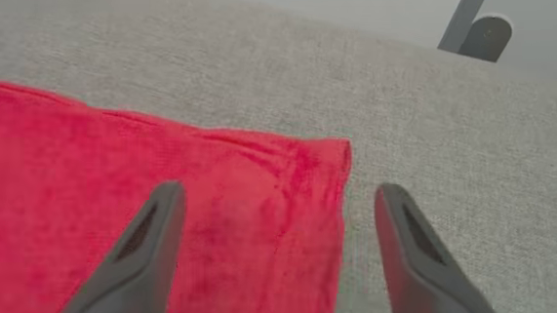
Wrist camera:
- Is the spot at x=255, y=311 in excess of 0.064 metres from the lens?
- Yes
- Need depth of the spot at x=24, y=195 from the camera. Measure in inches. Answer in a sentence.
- The spot at x=24, y=195 is at a depth of 6.2 inches.
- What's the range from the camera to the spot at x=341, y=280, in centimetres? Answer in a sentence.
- Along the camera's viewing axis, the spot at x=341, y=280 is 15.8 centimetres out.
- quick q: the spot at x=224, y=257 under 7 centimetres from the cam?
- No
